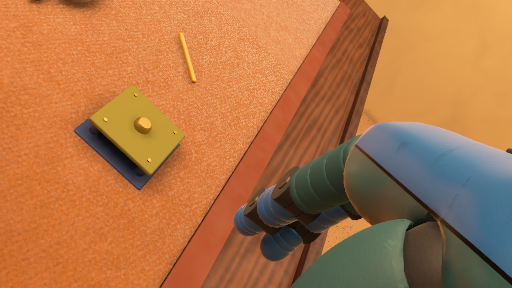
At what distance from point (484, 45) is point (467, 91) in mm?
360

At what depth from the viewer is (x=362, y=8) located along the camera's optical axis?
6.661 feet

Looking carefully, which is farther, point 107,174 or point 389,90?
point 389,90

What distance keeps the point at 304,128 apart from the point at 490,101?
2890 mm

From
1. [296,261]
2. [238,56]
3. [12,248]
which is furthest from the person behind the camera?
[238,56]

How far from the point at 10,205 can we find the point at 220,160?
0.378 metres

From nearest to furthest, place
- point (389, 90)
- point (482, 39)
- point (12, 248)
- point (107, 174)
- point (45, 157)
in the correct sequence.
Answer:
1. point (12, 248)
2. point (45, 157)
3. point (107, 174)
4. point (482, 39)
5. point (389, 90)

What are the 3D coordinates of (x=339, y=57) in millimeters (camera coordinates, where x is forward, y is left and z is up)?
(1559, -271, 280)

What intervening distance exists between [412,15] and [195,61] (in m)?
2.817

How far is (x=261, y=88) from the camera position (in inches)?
43.49

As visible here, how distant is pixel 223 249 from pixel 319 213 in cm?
62.8

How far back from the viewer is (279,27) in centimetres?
134.9

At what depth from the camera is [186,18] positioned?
1054 millimetres

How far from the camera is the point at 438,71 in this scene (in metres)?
3.552

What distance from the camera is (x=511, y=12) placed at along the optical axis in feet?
10.519

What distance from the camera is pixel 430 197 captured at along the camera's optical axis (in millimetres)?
89

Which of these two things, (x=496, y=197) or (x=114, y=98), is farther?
(x=114, y=98)

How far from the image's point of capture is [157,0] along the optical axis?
1.017 meters

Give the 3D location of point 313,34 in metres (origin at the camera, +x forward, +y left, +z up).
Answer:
(1.486, -0.178, 0.338)

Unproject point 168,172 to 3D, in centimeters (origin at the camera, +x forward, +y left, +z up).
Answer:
(77.2, 14.0, -4.6)

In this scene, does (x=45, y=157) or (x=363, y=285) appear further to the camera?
(x=45, y=157)

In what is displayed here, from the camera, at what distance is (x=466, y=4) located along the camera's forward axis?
3267 mm

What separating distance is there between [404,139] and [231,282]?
67.9cm
